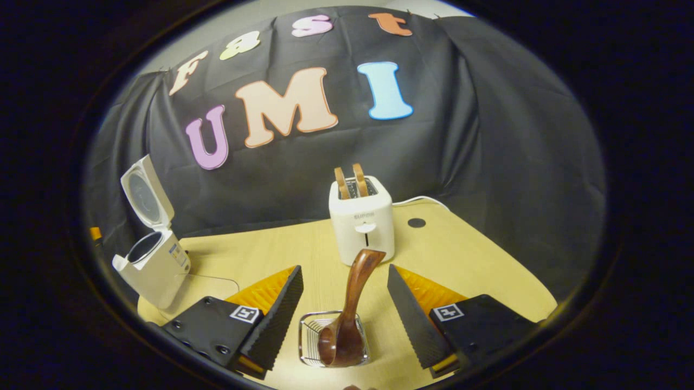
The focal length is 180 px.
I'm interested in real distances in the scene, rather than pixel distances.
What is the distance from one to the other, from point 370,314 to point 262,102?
2.096 ft

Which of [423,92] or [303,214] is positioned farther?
[303,214]

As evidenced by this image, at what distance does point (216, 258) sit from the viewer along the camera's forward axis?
1.140ft

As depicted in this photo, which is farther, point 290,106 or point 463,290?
point 290,106

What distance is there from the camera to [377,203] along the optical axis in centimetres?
25.9

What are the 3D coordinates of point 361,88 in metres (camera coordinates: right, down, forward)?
(0.041, -0.371, 0.410)

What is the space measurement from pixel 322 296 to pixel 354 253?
0.335 feet

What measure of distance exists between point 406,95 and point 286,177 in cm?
48.6

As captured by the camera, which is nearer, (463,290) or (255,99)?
(463,290)

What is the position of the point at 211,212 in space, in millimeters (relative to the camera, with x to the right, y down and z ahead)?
(-529, 58, 520)

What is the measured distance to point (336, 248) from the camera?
37.3cm

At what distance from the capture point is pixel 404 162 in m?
0.51

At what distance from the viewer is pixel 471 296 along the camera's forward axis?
0.605 feet

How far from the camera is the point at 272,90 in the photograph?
395mm

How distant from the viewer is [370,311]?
20.8 centimetres

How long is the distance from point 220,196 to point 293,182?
0.29m

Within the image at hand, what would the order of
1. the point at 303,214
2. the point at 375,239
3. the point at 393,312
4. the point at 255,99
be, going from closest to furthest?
the point at 393,312 < the point at 375,239 < the point at 255,99 < the point at 303,214

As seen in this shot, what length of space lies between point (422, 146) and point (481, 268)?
1.407 ft

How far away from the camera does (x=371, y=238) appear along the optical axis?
0.27 meters

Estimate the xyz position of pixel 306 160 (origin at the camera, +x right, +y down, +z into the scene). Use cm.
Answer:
(-12.7, -13.6, 50.6)

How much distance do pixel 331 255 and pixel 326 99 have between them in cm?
47.2

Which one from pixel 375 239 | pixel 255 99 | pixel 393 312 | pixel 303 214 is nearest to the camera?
pixel 393 312

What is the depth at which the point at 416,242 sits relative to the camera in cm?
34.6
